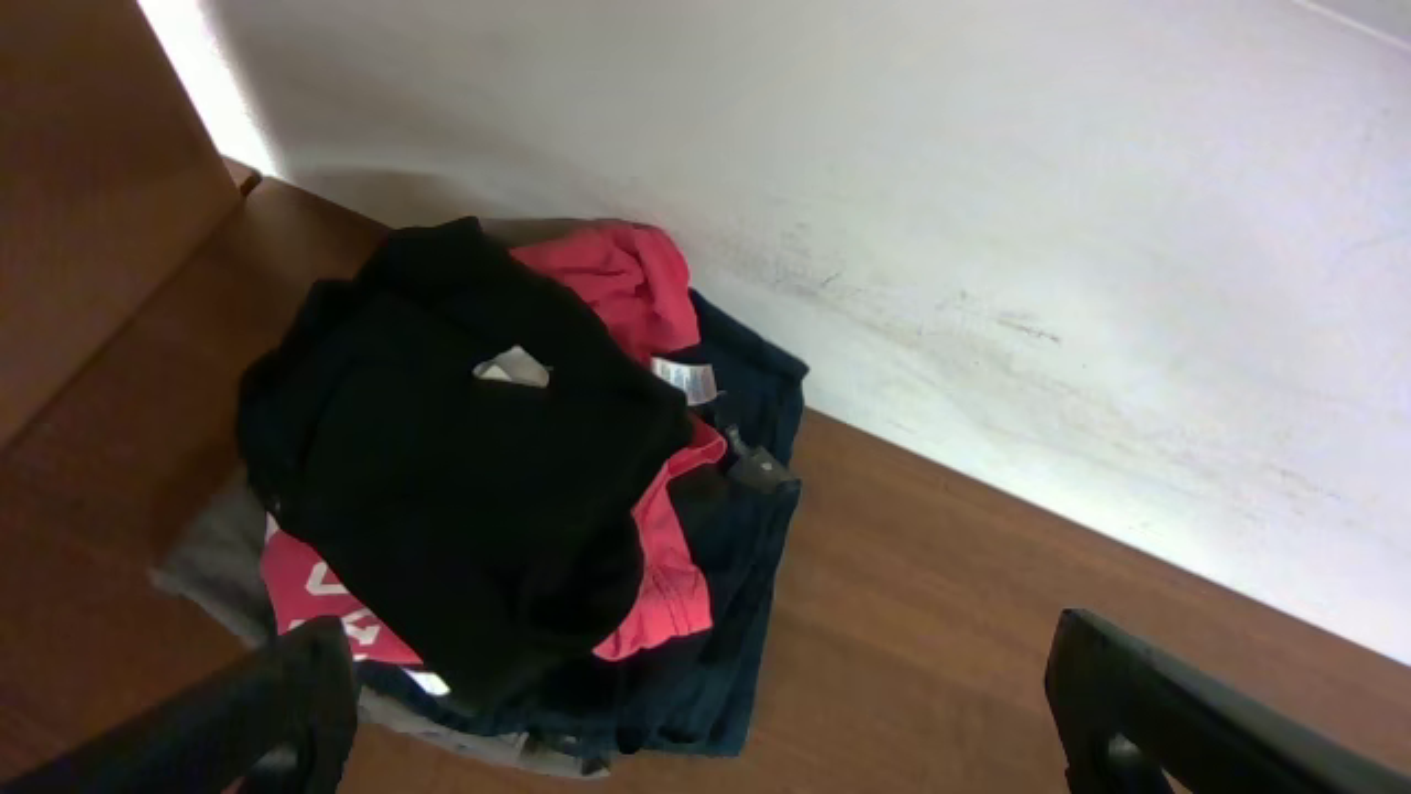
Which way should the black garment seen at (457, 481) slide to reach the farther side edge of the photo, right or left?

Right.

To keep a napkin apart from the black garment seen at (457, 481), which side of the photo, right or left, should it be placed on?

Right.

